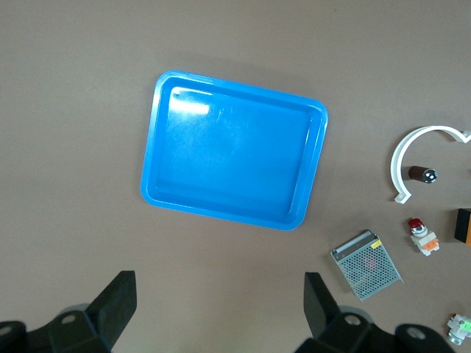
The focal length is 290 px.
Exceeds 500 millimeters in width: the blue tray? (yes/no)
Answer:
no
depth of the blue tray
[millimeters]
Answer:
About 577 millimeters from the camera.
